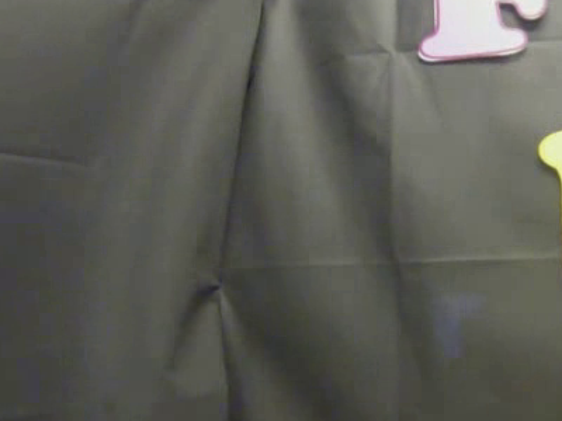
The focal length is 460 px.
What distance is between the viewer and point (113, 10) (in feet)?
2.47

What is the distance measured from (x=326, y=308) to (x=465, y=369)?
0.796 feet

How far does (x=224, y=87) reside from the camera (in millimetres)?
916

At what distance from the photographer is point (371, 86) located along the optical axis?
790 mm

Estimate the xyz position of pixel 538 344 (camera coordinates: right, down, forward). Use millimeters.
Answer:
(329, 195, 485)

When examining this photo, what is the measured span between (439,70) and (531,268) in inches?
16.88

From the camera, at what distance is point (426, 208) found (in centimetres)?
64.9

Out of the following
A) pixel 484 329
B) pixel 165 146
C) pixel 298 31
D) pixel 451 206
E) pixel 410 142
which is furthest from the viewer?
pixel 298 31

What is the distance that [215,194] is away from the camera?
0.85 metres

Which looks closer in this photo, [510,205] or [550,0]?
[510,205]

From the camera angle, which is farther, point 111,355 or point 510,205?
point 111,355

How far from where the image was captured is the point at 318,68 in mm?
880

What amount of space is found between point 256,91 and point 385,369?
0.67 metres

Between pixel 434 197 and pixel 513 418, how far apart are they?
0.39 meters

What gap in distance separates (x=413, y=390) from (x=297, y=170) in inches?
18.19

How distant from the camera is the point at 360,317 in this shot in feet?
2.15

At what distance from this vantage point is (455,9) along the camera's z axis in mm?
747

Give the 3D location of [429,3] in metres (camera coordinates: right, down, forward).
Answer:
(0.256, -0.487, 0.788)

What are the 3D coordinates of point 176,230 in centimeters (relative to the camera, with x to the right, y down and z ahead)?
(-18.6, 3.5, 77.9)

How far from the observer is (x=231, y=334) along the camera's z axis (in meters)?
0.77

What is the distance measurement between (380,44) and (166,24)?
43.4 centimetres

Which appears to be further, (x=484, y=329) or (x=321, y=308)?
(x=321, y=308)

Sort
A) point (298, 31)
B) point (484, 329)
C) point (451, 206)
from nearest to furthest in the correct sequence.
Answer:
point (484, 329) < point (451, 206) < point (298, 31)
